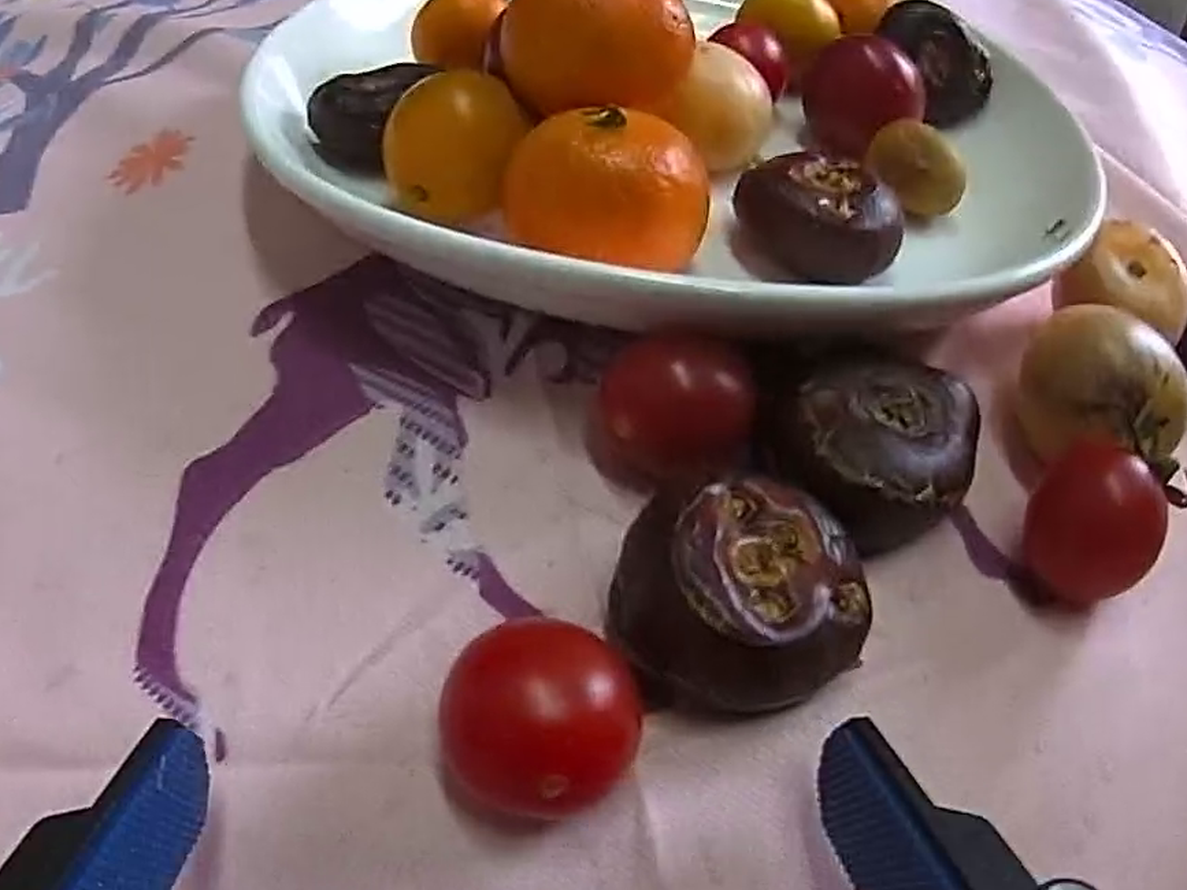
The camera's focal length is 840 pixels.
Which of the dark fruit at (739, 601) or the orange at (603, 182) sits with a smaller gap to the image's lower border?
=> the dark fruit
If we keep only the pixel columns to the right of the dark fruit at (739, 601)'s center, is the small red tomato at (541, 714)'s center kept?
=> no
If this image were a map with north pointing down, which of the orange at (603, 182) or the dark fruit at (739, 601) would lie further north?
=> the dark fruit
